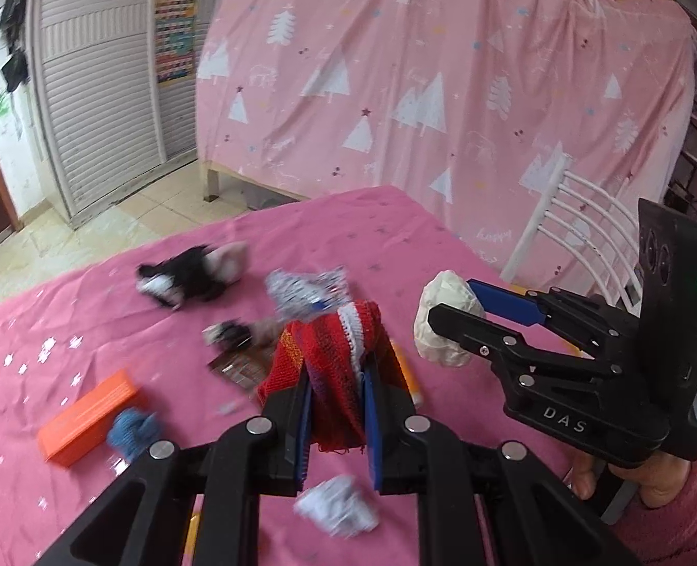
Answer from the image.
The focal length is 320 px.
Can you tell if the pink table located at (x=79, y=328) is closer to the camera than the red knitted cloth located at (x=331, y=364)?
no
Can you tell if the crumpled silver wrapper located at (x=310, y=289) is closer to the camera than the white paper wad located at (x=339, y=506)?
no
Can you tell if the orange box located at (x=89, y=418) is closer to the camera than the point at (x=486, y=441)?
yes
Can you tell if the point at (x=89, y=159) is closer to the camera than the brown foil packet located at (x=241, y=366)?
no
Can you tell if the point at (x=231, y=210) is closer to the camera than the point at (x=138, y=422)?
no
